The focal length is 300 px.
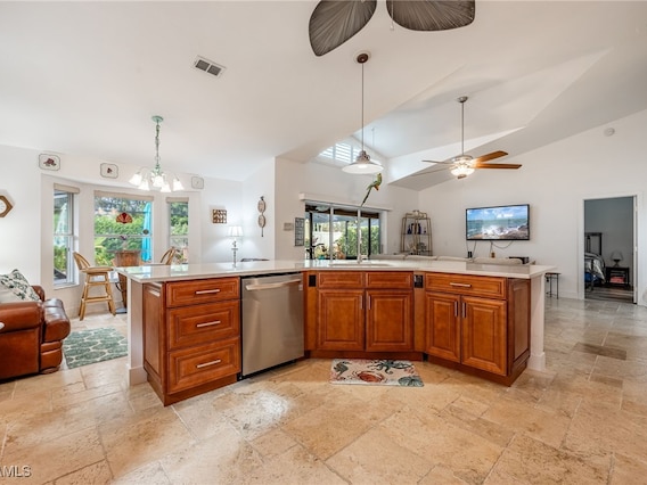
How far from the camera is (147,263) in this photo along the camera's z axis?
5.13m

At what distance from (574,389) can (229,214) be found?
5318 millimetres

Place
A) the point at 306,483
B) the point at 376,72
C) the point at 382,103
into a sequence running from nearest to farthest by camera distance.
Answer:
the point at 306,483
the point at 376,72
the point at 382,103

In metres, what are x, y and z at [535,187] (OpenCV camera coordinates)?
(4.67, -1.22, 6.65)

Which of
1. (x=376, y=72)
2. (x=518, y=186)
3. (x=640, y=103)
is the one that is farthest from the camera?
(x=518, y=186)

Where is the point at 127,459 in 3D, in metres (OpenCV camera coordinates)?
(-1.01, 1.11, 1.50)

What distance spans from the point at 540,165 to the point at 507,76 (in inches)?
132

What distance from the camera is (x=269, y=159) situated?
5.11 metres

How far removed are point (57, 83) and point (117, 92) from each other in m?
0.48

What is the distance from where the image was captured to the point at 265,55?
2827 millimetres

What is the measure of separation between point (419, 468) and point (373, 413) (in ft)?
1.59

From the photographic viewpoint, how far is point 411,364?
8.81ft

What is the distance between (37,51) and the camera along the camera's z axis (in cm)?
239

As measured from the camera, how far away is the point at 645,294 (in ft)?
17.5

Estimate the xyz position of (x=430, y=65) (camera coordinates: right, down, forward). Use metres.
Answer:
(1.19, -1.98, 3.35)

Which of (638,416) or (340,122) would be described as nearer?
(638,416)

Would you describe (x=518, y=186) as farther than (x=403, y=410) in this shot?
Yes

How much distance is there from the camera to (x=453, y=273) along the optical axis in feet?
8.12

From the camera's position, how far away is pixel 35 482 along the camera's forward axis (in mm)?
1345

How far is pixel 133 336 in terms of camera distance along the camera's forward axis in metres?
2.36

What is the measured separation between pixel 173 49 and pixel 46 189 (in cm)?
307

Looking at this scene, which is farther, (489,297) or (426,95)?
(426,95)

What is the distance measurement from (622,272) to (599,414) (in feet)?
25.9
